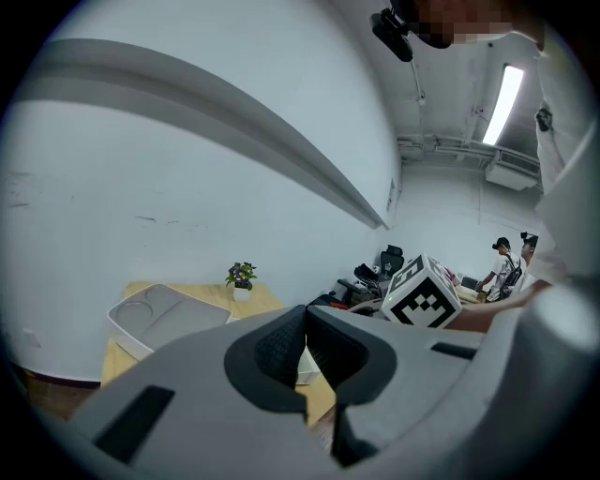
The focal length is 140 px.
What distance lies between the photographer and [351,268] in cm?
181.8

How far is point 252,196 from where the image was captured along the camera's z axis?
62.7cm

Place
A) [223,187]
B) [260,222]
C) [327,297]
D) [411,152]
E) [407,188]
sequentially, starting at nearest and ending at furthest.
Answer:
[223,187] < [260,222] < [327,297] < [411,152] < [407,188]

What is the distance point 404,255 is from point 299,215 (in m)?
2.720

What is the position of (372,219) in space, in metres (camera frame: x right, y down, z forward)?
(1.080, -0.286, 2.024)

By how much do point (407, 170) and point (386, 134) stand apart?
5.258 feet

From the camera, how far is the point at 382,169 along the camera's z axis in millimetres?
1524

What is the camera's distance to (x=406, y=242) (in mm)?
2517

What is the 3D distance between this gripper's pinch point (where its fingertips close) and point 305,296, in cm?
114.1

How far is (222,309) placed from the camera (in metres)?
0.328

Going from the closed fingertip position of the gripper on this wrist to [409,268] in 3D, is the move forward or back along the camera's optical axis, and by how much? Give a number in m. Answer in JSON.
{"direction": "forward", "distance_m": 0.041}

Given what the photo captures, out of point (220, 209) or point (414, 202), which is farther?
point (414, 202)

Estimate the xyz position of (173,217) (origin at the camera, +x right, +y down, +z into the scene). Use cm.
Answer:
(-46.9, -7.5, 41.2)

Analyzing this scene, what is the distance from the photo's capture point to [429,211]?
224.4 centimetres

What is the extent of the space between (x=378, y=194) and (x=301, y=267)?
127.7 centimetres

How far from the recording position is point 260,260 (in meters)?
0.747

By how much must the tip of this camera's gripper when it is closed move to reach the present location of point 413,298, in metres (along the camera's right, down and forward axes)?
(0.104, 0.007, 0.003)

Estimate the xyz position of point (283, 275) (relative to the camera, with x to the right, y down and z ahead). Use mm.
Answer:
(-121, 241, 906)

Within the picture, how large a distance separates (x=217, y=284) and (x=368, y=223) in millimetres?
1948

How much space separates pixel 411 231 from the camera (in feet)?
8.109

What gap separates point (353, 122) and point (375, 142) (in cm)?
56.0

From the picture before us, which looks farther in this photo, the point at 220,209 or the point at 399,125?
the point at 399,125

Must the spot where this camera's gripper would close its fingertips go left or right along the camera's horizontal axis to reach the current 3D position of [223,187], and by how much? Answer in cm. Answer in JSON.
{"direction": "left", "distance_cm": 33.0}

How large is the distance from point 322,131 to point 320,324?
32.56 inches

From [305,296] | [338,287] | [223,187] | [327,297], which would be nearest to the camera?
[223,187]

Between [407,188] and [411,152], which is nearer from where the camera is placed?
[411,152]

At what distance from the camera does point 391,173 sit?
1912mm
